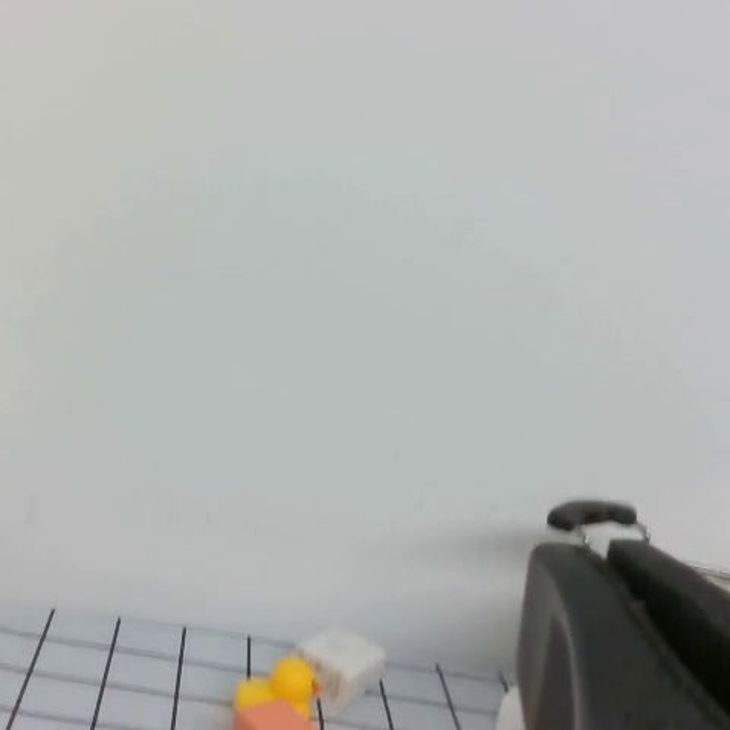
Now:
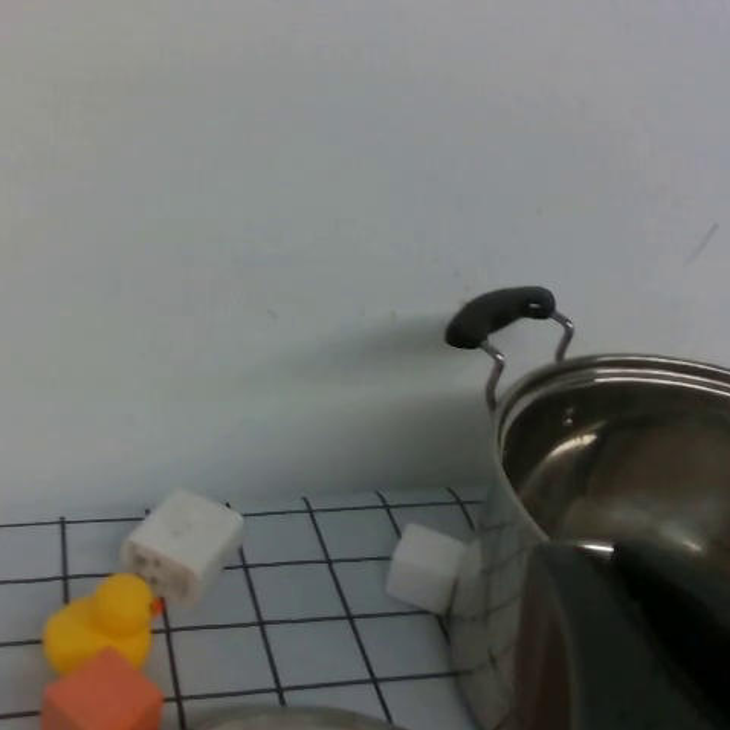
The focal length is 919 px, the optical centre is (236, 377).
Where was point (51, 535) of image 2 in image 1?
[241, 645]
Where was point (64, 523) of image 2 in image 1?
[250, 639]
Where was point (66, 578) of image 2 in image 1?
[249, 672]
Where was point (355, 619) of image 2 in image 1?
out of view
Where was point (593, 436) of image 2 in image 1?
hidden
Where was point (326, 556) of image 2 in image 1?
[449, 702]
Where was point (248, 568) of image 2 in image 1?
[386, 697]
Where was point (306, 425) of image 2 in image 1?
[443, 597]
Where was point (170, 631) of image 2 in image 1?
[322, 720]
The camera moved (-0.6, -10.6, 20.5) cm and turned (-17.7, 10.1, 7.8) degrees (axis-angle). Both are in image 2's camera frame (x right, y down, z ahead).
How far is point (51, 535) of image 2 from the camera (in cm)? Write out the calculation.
In image 1: (241, 645)
Lens distortion: small
Without the rotation = (241, 645) rotated by (17.7, -10.1, -7.8) degrees = (96, 363)
Shift in y = 363 - 535 = -172 px
Pixels from centre = 363 - 377 = -14 px
Depth = (focal length · move down - pixels from centre · move ahead) / shift = (919 · (-10.6) - (-14) · 20.5) / (-172) = (-9741.4 - (-287)) / (-172) = -9454.4 / (-172) = 55.0 cm
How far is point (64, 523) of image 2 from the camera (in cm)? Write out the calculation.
In image 1: (250, 639)
Lens distortion: small
Without the rotation = (250, 639) rotated by (17.7, -10.1, -7.8) degrees = (104, 356)
Shift in y = 356 - 523 = -167 px
Pixels from centre = 356 - 377 = -21 px
Depth = (focal length · move down - pixels from centre · move ahead) / shift = (919 · (-10.6) - (-21) · 20.5) / (-167) = (-9741.4 - (-430.5)) / (-167) = -9310.9 / (-167) = 55.8 cm
